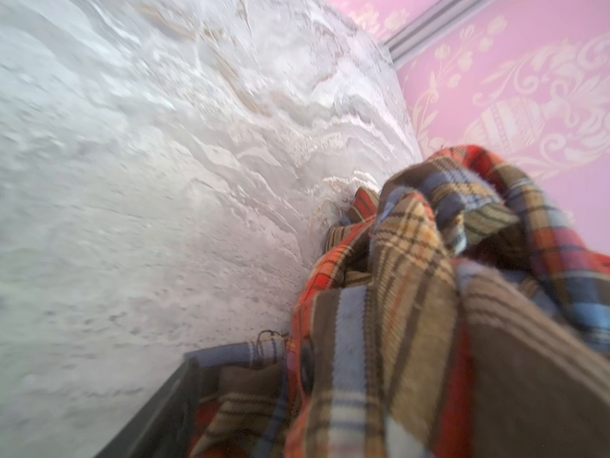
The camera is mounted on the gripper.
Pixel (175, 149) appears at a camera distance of 5.4 in.
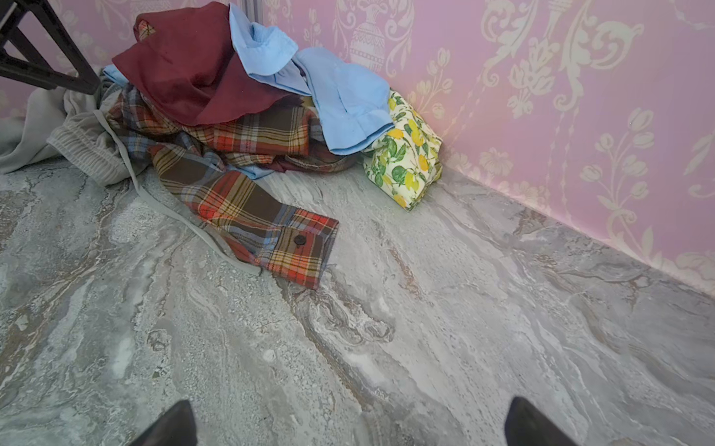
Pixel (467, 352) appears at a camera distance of 11.7 in.
